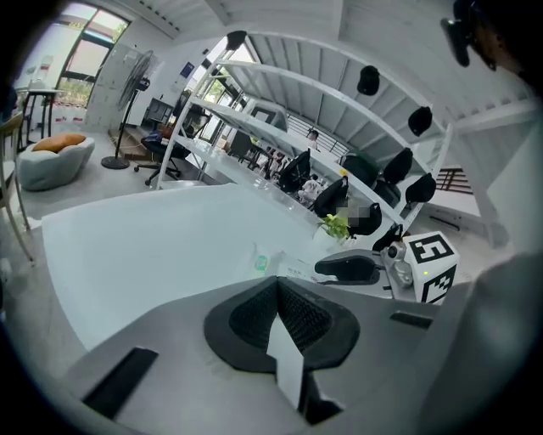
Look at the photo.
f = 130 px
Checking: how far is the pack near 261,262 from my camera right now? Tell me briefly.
The camera is 198 millimeters from the pack near 261,262.
